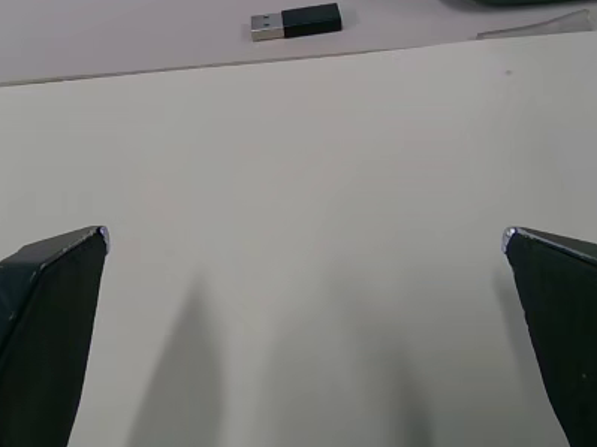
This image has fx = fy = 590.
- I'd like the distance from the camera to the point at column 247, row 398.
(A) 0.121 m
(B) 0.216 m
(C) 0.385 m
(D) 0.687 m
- A
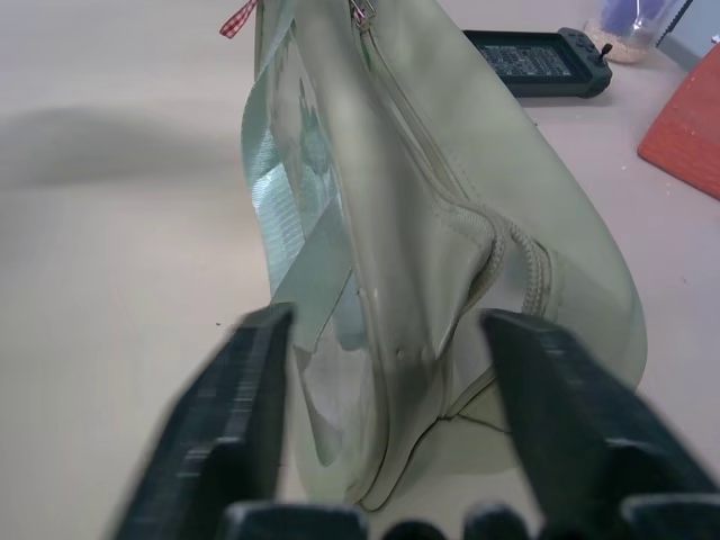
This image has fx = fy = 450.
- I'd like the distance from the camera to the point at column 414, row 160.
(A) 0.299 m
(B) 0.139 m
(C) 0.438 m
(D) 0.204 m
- B
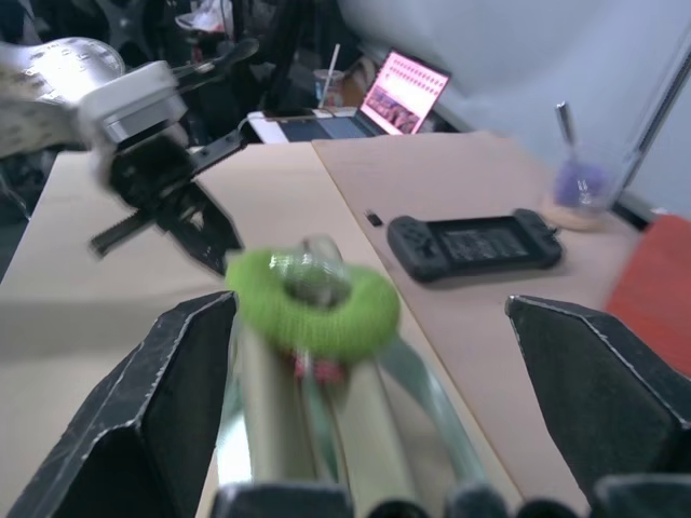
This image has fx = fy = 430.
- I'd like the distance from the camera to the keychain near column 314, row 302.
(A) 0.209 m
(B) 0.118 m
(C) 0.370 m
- A
